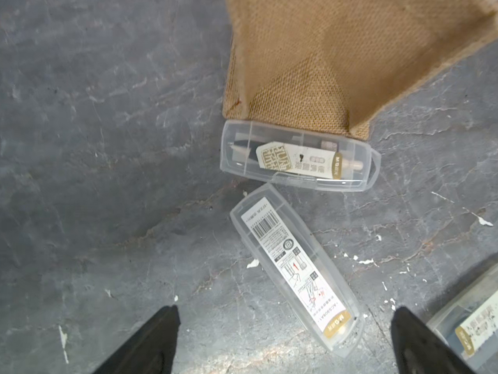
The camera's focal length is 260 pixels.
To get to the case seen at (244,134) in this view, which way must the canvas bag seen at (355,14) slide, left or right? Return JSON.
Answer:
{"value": "left"}
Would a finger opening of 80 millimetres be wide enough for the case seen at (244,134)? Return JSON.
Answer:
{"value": true}
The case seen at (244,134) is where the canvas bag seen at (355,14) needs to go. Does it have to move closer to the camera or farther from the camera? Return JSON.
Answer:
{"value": "farther"}
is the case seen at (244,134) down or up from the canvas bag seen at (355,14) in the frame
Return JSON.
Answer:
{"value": "down"}
